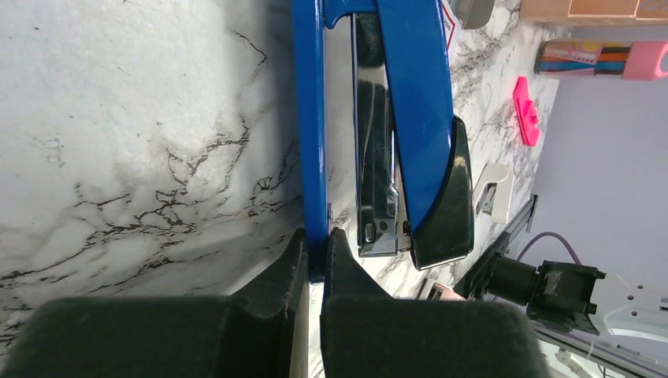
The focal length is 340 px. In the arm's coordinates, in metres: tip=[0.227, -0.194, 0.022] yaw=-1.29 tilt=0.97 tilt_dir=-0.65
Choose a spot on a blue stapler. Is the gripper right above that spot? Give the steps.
Blue stapler: at (413, 165)
Where the gripper would land: (320, 236)
Error right in the picture ≈ 0.007 m
Error up in the picture ≈ 0.038 m
Picture right, in the arm's axes = (cos(yaw), sin(yaw)) = (cos(-1.29), sin(-1.29)) = (0.277, -0.961)
Picture up, in the arm's axes = (-sin(yaw), cos(yaw)) = (0.961, 0.277)
Move = error right * picture right + error up * picture up = 0.007 * (0.277, -0.961) + 0.038 * (0.961, 0.277) = (0.038, 0.004) m
New position = tip + move = (0.227, -0.194) + (0.038, 0.004) = (0.265, -0.190) m
Distance to move = sqrt(0.038^2 + 0.004^2) = 0.038 m
Lined up (within 0.02 m)? 0.038 >= 0.02, so no
